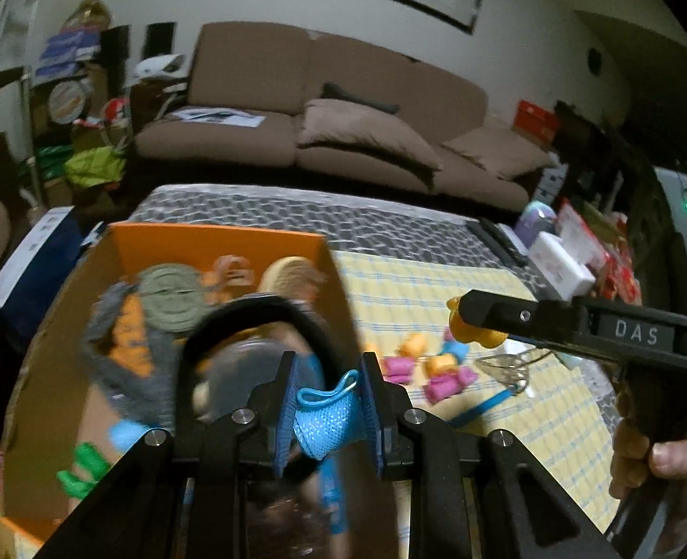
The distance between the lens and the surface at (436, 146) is 146 cm.
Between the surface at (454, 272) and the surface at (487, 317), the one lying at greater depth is the surface at (454, 272).
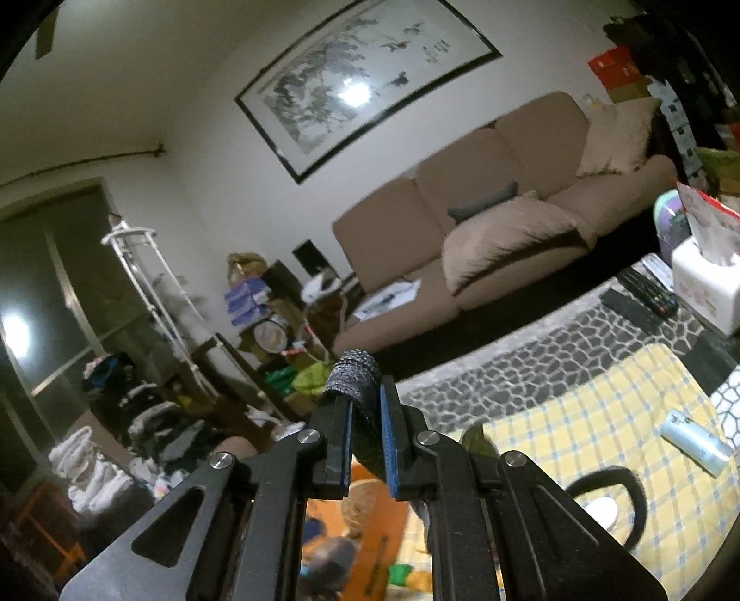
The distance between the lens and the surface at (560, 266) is 79 cm.
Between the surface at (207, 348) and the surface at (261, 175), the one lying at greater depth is the surface at (261, 175).
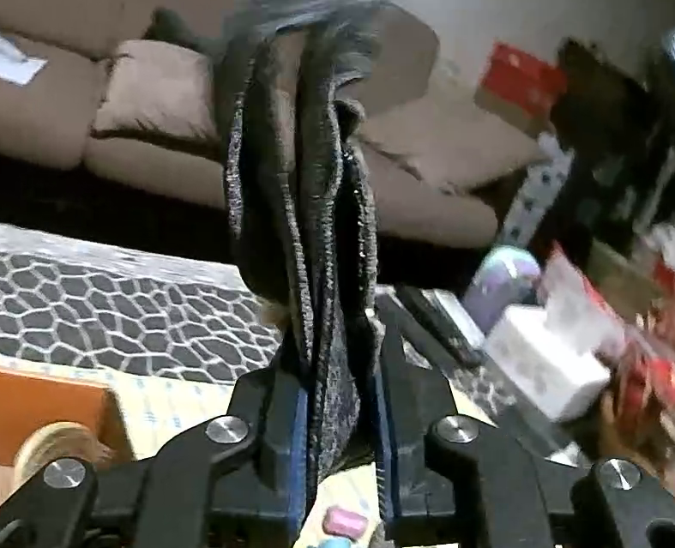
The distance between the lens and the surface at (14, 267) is 46 cm.
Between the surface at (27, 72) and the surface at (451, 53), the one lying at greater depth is the surface at (451, 53).
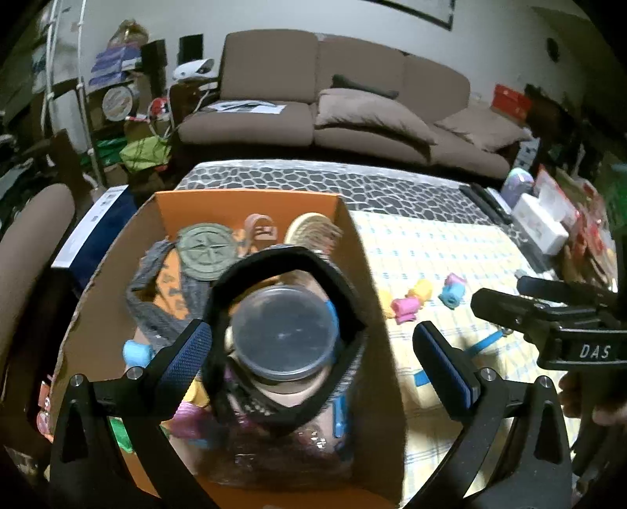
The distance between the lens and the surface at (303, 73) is 116 cm.
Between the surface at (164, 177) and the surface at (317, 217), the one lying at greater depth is the surface at (164, 177).
